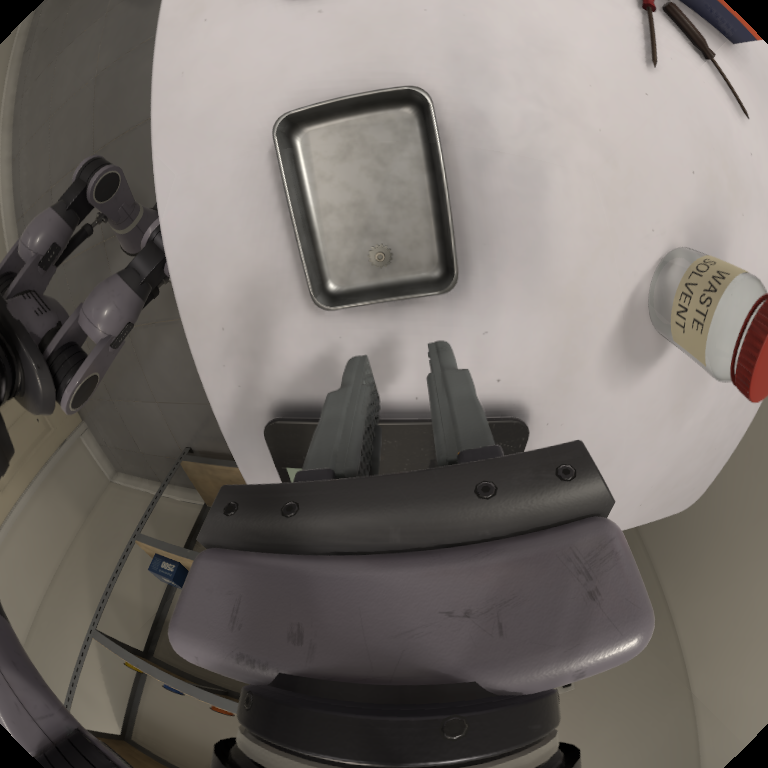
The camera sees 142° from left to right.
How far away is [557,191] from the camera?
0.477ft

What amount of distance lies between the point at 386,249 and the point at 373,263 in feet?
0.038

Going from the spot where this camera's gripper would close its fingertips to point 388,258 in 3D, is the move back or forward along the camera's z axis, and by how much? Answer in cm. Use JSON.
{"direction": "forward", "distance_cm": 2.0}

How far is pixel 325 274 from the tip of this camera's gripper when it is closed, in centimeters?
8.3

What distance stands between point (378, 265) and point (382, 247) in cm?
1.1

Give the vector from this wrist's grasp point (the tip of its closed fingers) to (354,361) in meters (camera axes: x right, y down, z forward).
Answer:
(-0.023, -0.005, -0.011)

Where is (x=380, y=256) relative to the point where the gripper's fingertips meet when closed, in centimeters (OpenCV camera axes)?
(-1.1, -7.0, 1.9)

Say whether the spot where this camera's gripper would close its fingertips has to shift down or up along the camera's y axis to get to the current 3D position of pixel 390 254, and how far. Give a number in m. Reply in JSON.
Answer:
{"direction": "up", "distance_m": 0.071}

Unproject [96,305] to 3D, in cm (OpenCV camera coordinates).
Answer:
(-52.3, -14.3, 37.6)

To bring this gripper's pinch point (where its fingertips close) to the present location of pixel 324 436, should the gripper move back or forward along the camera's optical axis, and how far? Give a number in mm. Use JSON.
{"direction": "back", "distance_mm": 53}

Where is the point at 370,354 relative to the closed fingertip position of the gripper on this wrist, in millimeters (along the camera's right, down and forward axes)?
(-19, -15, 63)

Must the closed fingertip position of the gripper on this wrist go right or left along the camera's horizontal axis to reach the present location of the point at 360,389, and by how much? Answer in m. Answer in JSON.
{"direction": "left", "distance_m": 0.019}

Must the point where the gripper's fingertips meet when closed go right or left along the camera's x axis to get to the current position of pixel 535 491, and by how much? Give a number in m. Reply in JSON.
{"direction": "right", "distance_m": 0.021}

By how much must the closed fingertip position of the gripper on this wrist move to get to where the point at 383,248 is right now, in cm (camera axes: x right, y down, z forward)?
(-1.0, -7.4, 1.7)

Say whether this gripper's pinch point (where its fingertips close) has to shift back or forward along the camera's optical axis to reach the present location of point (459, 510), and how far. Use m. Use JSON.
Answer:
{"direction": "back", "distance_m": 0.098}

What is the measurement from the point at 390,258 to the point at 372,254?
1.1 cm

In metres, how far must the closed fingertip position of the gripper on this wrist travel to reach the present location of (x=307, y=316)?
0.088

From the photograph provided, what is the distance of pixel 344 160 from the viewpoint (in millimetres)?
144

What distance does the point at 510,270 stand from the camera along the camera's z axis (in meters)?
0.178

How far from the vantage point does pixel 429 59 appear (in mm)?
106
